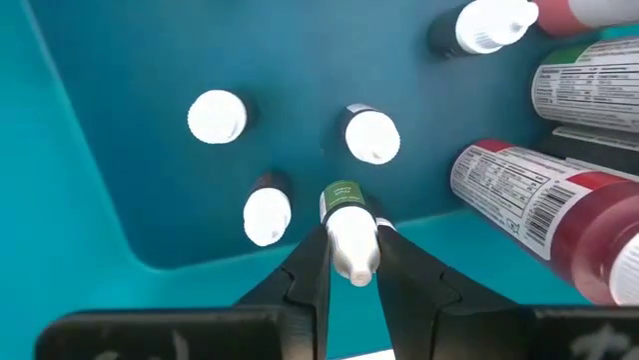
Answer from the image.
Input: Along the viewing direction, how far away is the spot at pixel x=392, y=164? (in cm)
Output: 15.7 cm.
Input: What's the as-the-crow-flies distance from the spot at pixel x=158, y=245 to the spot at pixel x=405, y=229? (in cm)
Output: 12.7 cm.
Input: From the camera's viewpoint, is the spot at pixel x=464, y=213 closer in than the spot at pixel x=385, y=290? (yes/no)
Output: No.
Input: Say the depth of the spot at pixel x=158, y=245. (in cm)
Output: 16.6 cm.
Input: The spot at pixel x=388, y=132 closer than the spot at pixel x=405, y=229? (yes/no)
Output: Yes.
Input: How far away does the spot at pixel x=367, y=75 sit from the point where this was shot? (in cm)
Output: 14.3 cm.
